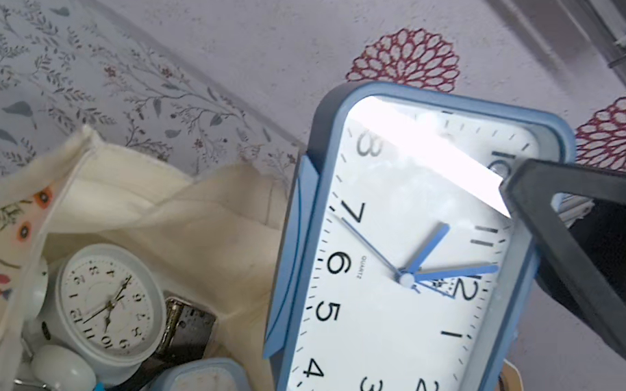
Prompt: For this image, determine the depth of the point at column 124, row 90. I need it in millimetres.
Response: 564 millimetres

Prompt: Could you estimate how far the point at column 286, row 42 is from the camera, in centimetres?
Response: 70 centimetres

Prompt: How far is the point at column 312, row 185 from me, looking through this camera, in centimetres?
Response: 17 centimetres

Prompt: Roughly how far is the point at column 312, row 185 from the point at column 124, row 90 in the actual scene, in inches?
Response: 19 inches

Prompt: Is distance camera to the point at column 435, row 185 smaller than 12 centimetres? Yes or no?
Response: no

